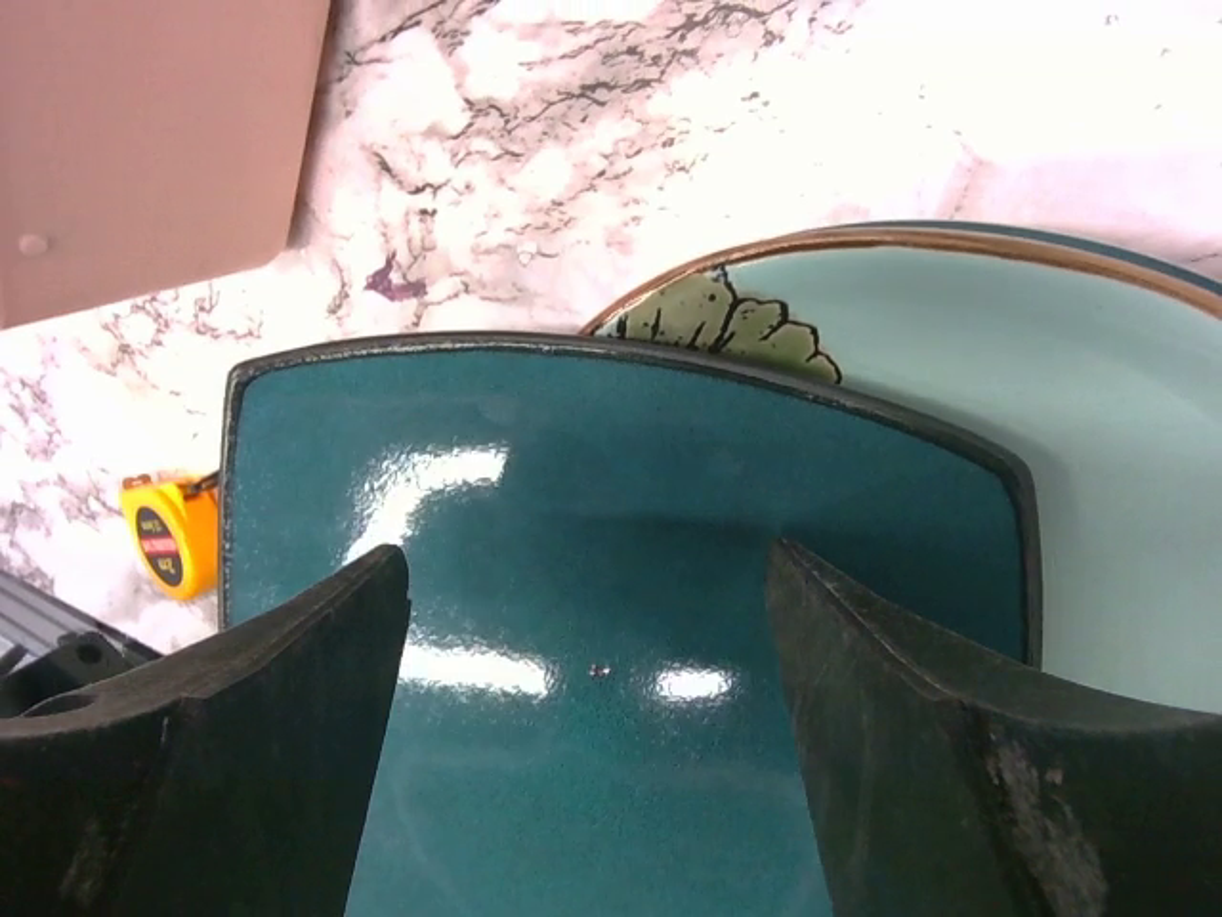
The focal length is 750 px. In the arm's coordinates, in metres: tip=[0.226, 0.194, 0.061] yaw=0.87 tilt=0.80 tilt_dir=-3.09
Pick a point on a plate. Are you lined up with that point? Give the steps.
Plate: at (1075, 354)
Where the gripper would land if lowered straight down: (610, 546)
Error right in the image: about 0.076 m
Error up in the image: about 0.045 m
Image right, in the arm's axes = (cos(yaw), sin(yaw)) = (cos(0.87), sin(0.87)) = (0.645, 0.764)
Image up, in the arm's axes = (-sin(yaw), cos(yaw)) = (-0.764, 0.645)
Move = error right * image right + error up * image up = 0.076 * (0.645, 0.764) + 0.045 * (-0.764, 0.645) = (0.015, 0.087) m
Goal = tip + move = (0.226, 0.194) + (0.015, 0.087) = (0.241, 0.281) m
Distance to move = sqrt(0.015^2 + 0.087^2) = 0.088 m
Lined up (within 0.02 m)? 0.088 >= 0.02, so no
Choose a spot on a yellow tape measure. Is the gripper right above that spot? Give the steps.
Yellow tape measure: at (172, 514)
Where the gripper would land if lowered straight down: (610, 546)
Error right in the image: about -0.251 m
Error up in the image: about -0.057 m, after correcting for the viewing angle (in raw pixels, the point is above the landing spot)
Image right, in the arm's axes = (cos(yaw), sin(yaw)) = (cos(0.87), sin(0.87)) = (0.645, 0.764)
Image up, in the arm's axes = (-sin(yaw), cos(yaw)) = (-0.764, 0.645)
Move = error right * image right + error up * image up = -0.251 * (0.645, 0.764) + (-0.057) * (-0.764, 0.645) = (-0.118, -0.229) m
Goal = tip + move = (0.226, 0.194) + (-0.118, -0.229) = (0.108, -0.035) m
Distance to move = sqrt((-0.118)^2 + (-0.229)^2) = 0.258 m
Lined up (within 0.02 m)? 0.258 >= 0.02, so no
